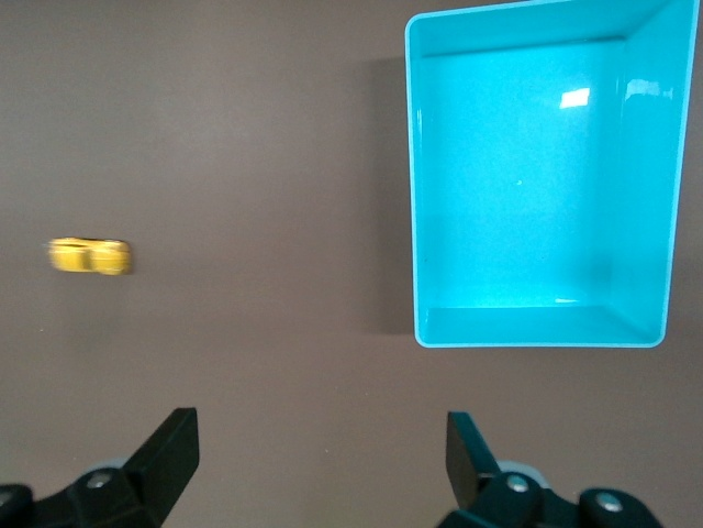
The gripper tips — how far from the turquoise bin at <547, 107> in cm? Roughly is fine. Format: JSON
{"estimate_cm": 45}
